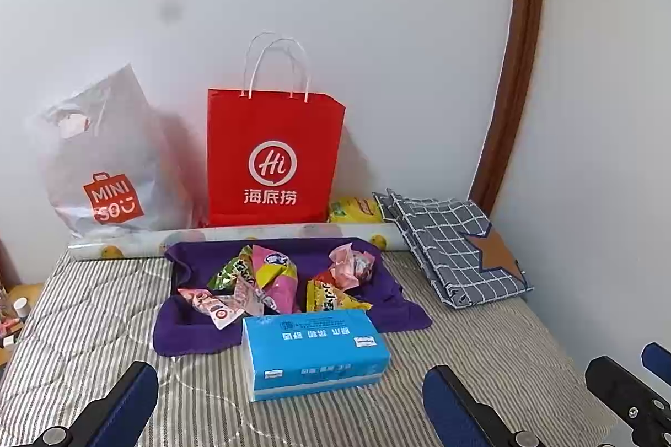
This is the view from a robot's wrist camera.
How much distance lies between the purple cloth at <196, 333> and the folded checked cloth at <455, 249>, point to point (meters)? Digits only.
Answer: 0.527
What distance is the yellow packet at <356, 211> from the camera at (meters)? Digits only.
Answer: 0.708
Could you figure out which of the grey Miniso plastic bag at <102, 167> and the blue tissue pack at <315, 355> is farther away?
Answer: grey Miniso plastic bag
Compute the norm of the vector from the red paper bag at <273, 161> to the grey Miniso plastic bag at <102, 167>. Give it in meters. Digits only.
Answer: 0.293
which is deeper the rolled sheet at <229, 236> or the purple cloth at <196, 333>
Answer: rolled sheet
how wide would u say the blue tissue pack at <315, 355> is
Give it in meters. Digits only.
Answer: 0.094
